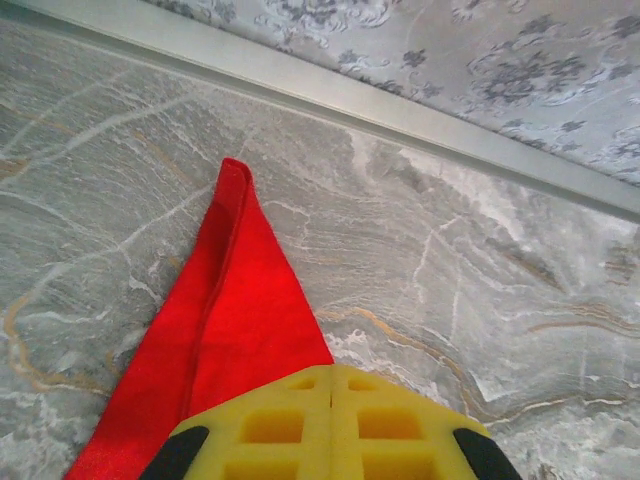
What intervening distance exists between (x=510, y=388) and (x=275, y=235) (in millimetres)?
158

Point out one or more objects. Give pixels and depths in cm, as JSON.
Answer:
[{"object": "red shirt", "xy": [235, 320], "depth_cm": 16.0}, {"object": "table", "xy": [450, 280], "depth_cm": 20.8}, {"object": "wall", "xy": [450, 50], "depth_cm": 18.3}]

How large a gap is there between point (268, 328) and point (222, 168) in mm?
70

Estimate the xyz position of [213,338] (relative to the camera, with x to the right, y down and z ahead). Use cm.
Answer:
(-4.4, 3.9, 15.5)

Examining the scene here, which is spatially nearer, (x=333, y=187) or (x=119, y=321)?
(x=119, y=321)

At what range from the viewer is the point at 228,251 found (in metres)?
0.161

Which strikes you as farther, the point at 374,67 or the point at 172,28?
the point at 374,67

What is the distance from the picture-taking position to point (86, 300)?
0.469 feet

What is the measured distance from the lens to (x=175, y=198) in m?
0.158

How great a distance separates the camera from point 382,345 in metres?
0.189

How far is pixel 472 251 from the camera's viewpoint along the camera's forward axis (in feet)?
0.707

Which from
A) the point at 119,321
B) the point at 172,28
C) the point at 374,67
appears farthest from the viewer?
the point at 374,67

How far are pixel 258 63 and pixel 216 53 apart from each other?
2.0 centimetres

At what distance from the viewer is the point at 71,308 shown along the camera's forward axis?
14.1 cm

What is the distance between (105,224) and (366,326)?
4.70 inches

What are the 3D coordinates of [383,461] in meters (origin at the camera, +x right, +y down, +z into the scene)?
(0.009, 0.033, 0.057)

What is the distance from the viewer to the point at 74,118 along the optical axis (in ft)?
0.482

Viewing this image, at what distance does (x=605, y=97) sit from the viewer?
0.664 feet
